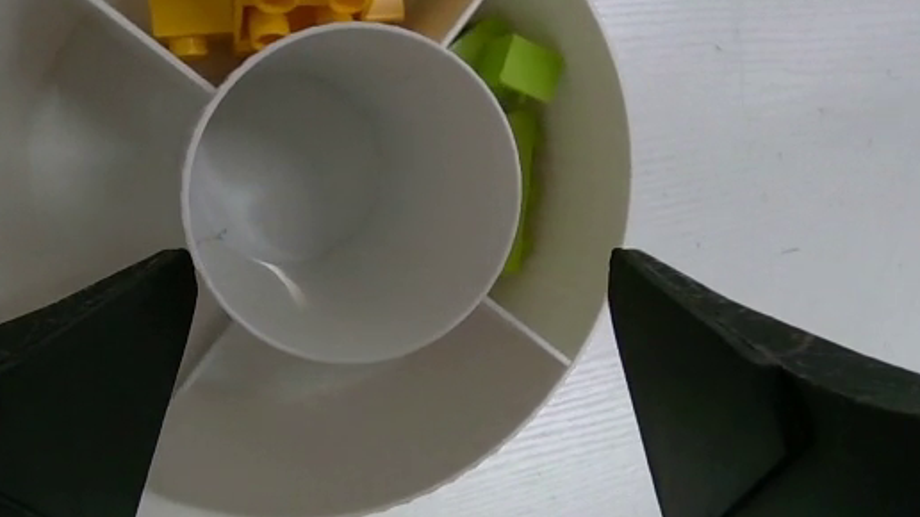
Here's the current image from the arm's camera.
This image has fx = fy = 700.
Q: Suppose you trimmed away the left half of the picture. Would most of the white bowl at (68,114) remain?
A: No
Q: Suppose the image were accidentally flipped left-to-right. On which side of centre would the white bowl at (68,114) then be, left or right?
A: Right
